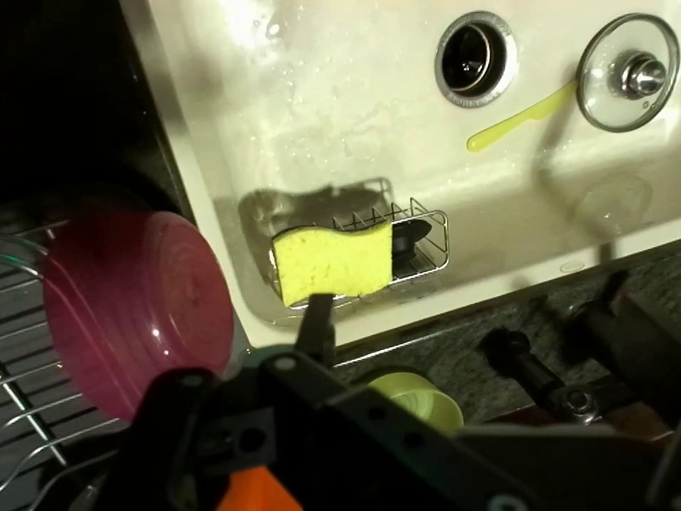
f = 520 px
How far back from the lens is the magenta bowl near (136, 304)?
253 millimeters.
is the point at (201, 178) more distant from the lens than the point at (530, 191)
No.
How much more depth does the point at (594, 221) have than the point at (7, 295)?
268 millimeters.
How far away from the viewer does the point at (309, 179) sit?
639 millimeters.
What's the range from the camera to the point at (449, 183)?
691 millimeters.
Is the point at (561, 199) more than 1600 millimeters from where the picture was taken?
No.
Based on this photo, what's the distance between the magenta bowl near (136, 304) and the point at (561, 199)?
583 millimeters.
